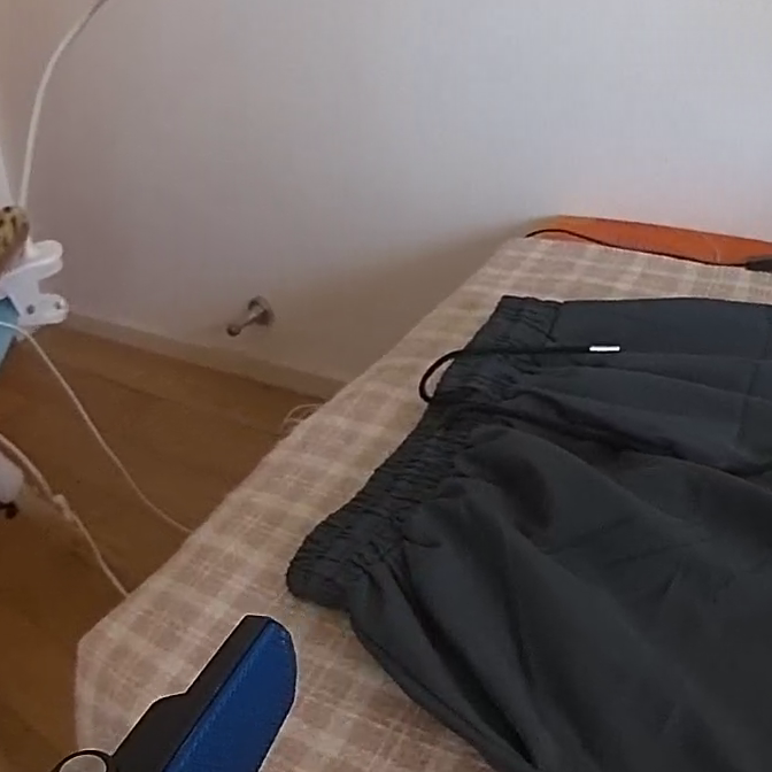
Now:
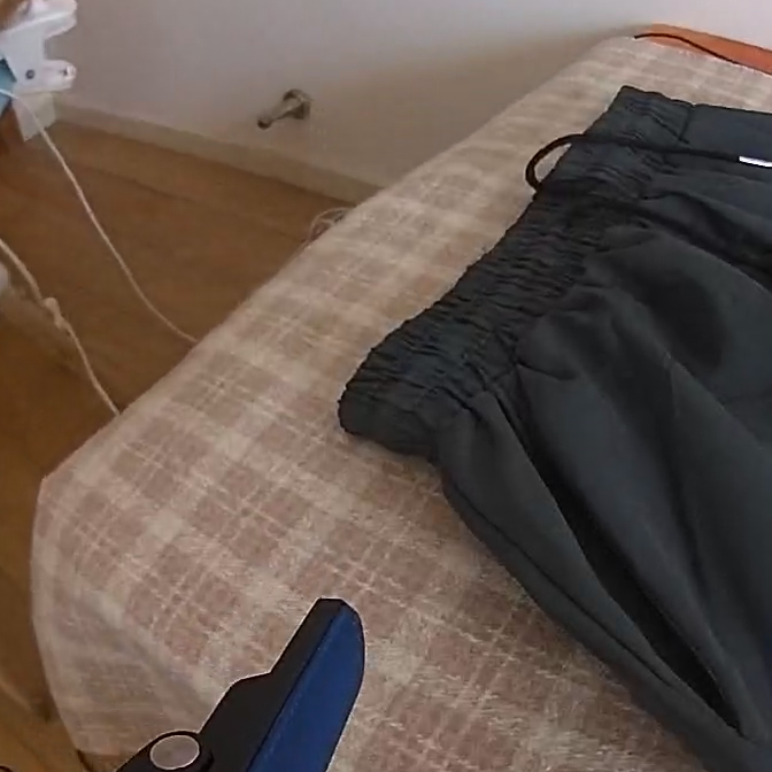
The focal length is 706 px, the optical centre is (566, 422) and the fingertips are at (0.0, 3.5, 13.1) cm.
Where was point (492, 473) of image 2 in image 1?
[380, 617]
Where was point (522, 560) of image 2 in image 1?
[403, 674]
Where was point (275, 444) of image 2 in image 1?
[245, 606]
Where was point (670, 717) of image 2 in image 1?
[504, 769]
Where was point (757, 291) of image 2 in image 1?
[576, 464]
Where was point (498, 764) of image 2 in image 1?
out of view
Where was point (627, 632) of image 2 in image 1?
[472, 717]
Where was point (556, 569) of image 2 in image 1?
[425, 679]
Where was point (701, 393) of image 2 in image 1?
[529, 548]
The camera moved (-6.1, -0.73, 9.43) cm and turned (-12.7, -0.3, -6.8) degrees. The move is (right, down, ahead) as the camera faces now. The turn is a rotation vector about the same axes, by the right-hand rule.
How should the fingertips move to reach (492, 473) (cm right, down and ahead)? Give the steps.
In image 1: (380, 617)
Lens distortion: too large to triangulate
Estimated depth ~ 20.1 cm
Right of the camera = (x - centre x) * depth / focal length = (492 - 566) * 20.1 / 706 = -2.1 cm
Down from the camera = (y - centre y) * depth / focal length = (473 - 422) * 20.1 / 706 = 1.5 cm
From the fingertips = (right, down, depth) - fingertips = (-2.1, 1.5, 20.1) - (0.0, 3.5, 13.1) = (-2.1, -2.0, 7.0) cm
Would the fingertips close on that exact spot? no
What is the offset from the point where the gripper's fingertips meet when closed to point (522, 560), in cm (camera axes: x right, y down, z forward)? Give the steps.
In image 1: (403, 674)
Lens distortion: too large to triangulate
Estimated depth ~ 18.8 cm
Right of the camera = (x - centre x) * depth / focal length = (522 - 566) * 18.8 / 706 = -1.2 cm
Down from the camera = (y - centre y) * depth / focal length = (560 - 422) * 18.8 / 706 = 3.7 cm
From the fingertips = (right, down, depth) - fingertips = (-1.2, 3.7, 18.8) - (0.0, 3.5, 13.1) = (-1.2, 0.2, 5.7) cm
Would the fingertips close on that exact spot? no
